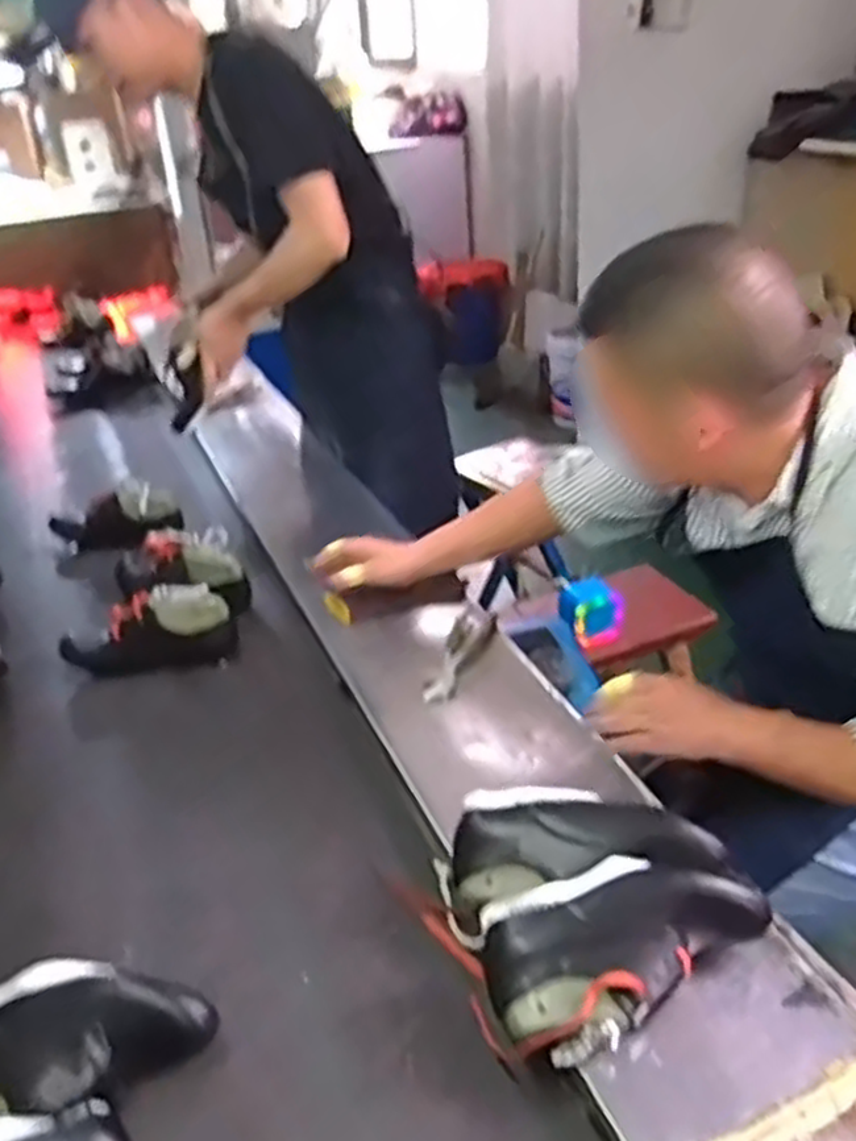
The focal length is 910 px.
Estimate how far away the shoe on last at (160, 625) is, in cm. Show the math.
Edge pixels: (59, 642), (235, 619)
Actual span across the view: about 24.8 cm
Span in the image = sqrt((235 - 59)^2 + (642 - 619)^2) = 177 px
Depth = focal length * actual span / span in the image = 910 * 24.8 / 177 = 127.5 cm
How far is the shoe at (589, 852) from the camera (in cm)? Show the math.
Edge pixels: (449, 923), (718, 840)
Actual span across the view: about 26.5 cm
Span in the image = sqrt((718 - 449)^2 + (923 - 840)^2) = 282 px
Depth = focal length * actual span / span in the image = 910 * 26.5 / 282 = 85.5 cm
